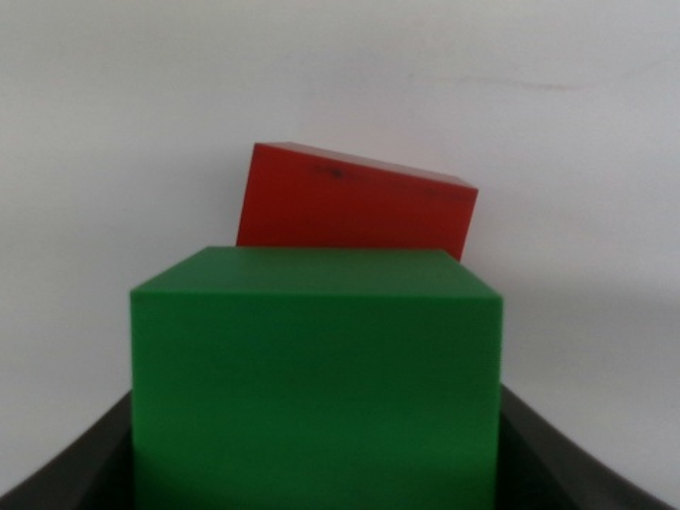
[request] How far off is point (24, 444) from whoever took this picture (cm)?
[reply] Its depth is about 21.1 centimeters.
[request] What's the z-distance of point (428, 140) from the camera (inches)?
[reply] 7.3 inches or so.
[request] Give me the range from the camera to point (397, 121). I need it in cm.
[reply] The depth is 18.4 centimeters.
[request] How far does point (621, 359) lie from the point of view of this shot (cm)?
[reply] The depth is 19.2 centimeters.
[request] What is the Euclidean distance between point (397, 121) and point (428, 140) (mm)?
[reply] Best guess: 11 millimeters.
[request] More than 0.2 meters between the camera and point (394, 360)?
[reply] No.
